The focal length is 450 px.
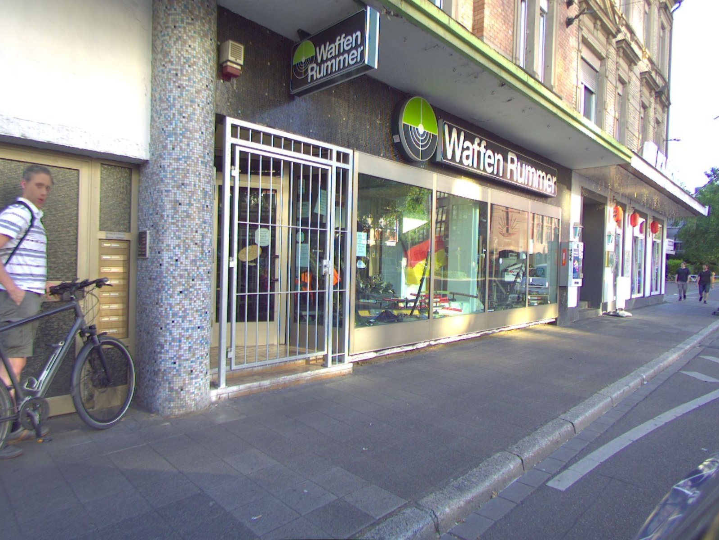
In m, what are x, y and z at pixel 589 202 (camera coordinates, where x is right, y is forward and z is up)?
(6.86, 13.82, 1.94)

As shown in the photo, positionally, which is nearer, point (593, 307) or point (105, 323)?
point (105, 323)

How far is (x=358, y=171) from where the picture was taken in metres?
5.55

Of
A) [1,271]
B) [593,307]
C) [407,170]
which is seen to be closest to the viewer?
[1,271]

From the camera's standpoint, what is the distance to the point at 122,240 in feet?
13.3

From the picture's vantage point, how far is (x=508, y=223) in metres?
11.3

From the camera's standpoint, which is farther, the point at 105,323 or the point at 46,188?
the point at 105,323

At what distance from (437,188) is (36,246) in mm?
5275

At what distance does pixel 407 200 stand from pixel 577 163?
193 inches

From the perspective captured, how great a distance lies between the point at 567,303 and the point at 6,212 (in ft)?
36.3

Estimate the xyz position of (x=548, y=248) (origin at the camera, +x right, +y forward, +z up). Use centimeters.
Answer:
(453, 1105, 50)

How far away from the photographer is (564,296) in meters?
11.0

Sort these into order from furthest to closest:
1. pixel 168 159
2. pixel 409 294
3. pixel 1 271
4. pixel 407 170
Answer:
pixel 409 294 > pixel 407 170 > pixel 168 159 > pixel 1 271

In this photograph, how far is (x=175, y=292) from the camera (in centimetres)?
382

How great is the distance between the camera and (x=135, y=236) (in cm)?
412

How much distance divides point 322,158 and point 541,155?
20.5 feet

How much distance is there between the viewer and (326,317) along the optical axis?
5247 mm

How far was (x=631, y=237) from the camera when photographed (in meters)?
15.6

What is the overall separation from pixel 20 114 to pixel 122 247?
129 cm

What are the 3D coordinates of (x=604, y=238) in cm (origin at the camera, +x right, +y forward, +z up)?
(715, 1359, 90)

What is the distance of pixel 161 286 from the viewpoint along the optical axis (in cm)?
383

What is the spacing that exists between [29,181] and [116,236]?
97 cm

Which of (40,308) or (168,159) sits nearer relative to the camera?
(40,308)
